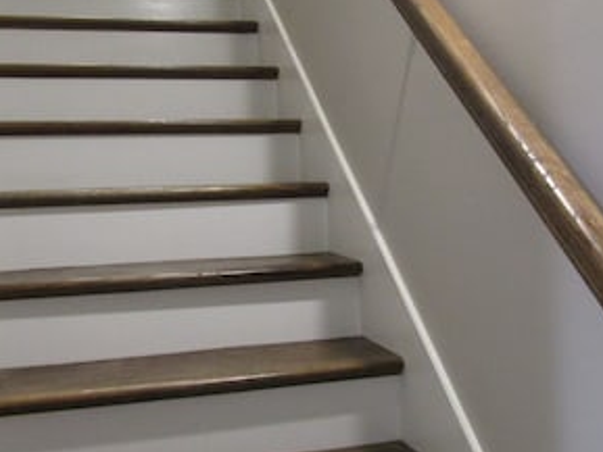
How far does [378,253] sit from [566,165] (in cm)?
78

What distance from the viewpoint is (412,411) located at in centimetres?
171

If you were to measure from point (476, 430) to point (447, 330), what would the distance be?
7.1 inches

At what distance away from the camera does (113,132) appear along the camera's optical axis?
2220 millimetres

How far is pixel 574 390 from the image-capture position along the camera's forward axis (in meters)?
1.18

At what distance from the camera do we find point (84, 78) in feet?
7.99

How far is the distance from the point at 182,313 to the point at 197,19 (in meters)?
1.34

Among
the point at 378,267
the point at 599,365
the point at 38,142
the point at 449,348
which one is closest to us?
the point at 599,365

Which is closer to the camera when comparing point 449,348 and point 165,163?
point 449,348

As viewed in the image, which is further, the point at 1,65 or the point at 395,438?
the point at 1,65

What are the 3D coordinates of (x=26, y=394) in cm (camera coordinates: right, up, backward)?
(-47, -29, -160)

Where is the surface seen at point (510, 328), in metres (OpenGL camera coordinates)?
(0.32, -0.15, -1.33)

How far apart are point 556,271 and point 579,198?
0.21 meters

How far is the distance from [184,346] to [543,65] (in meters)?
1.01

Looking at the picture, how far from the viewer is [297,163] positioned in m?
2.34

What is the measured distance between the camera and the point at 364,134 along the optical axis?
1927mm

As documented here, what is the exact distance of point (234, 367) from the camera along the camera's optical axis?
1729 mm

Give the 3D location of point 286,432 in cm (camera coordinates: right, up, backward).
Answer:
(-2, -39, -172)

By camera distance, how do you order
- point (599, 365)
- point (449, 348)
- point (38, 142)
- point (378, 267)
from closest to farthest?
point (599, 365) → point (449, 348) → point (378, 267) → point (38, 142)

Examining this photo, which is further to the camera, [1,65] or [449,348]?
[1,65]

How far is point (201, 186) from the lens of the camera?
2180mm

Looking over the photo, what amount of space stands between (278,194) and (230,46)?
845mm

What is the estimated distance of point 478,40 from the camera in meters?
1.35
